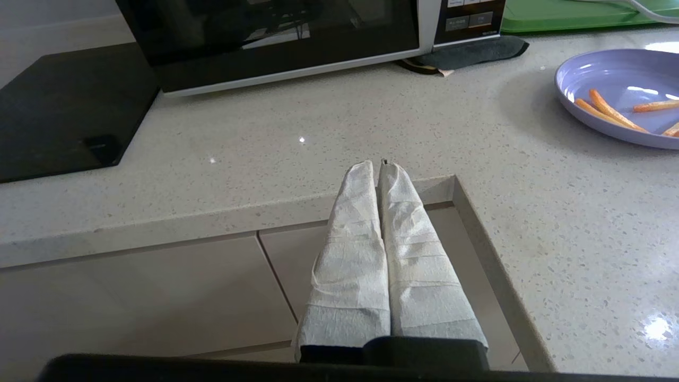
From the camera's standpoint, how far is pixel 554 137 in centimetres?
37.2

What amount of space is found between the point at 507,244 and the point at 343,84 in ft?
1.045

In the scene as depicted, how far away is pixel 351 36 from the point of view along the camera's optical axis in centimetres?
44.8

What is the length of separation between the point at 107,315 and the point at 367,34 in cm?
47.3

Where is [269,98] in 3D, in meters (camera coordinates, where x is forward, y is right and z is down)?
(0.488, -0.102, -0.134)

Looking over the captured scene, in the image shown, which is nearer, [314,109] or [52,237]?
[52,237]

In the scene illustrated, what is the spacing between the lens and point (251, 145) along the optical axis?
0.417m

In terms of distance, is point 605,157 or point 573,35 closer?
point 605,157

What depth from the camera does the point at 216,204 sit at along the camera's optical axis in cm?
35.2

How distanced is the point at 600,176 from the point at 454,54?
25.6 cm

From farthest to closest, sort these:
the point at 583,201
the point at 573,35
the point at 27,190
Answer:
the point at 573,35 > the point at 27,190 > the point at 583,201

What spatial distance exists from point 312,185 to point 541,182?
0.741 ft

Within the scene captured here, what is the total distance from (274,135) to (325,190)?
0.406ft

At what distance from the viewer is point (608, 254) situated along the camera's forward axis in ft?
0.888

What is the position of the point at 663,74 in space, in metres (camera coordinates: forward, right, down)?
(0.424, 0.405, -0.149)

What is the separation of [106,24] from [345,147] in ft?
2.206

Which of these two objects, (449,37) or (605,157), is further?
(449,37)

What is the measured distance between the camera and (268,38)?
431 millimetres

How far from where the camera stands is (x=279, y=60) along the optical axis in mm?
452

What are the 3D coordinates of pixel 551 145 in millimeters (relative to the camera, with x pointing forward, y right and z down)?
(364, 227, -50)

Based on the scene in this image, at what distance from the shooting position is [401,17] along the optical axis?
441mm

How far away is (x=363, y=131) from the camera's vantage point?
0.416 meters

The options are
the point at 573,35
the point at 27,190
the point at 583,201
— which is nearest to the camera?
the point at 583,201
